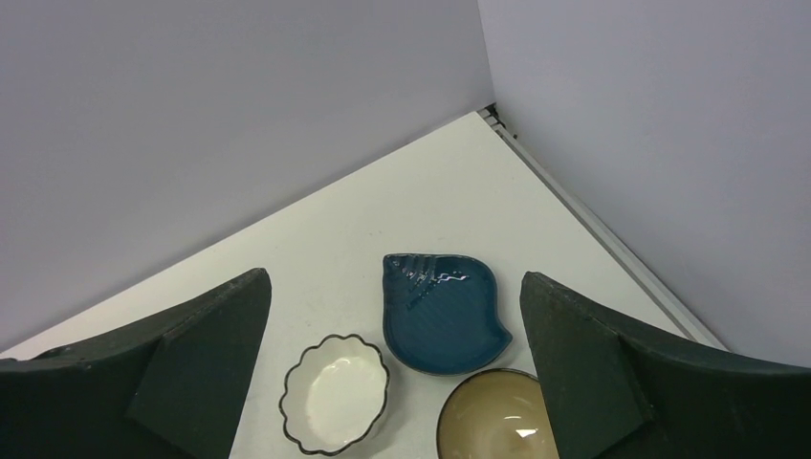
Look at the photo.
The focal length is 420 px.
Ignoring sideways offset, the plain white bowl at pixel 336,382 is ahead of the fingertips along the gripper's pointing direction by 0.11 m.
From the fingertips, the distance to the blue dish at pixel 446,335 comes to 0.39 m.
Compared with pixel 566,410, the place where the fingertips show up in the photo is higher.
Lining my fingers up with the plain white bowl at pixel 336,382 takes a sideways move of 0.08 m to the left.
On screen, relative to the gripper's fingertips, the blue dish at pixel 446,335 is lower.
